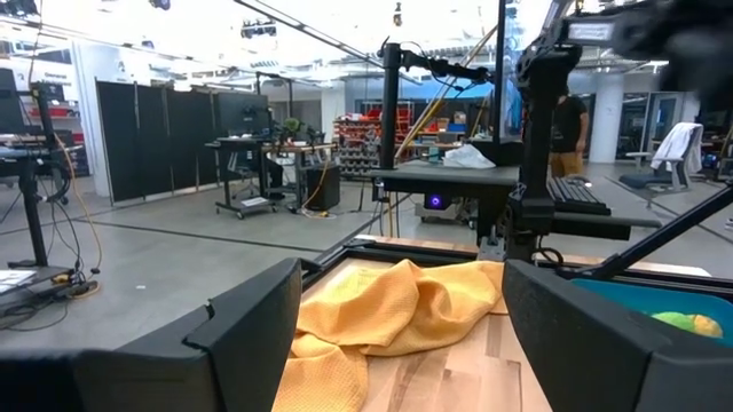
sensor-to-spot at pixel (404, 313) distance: 494 mm
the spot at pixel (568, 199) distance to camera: 963 mm
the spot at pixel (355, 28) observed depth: 4891 mm
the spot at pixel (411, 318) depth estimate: 502 mm
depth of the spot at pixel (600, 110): 4201 mm
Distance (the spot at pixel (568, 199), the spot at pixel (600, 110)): 4025 mm
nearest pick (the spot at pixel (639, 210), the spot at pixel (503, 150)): the spot at pixel (639, 210)
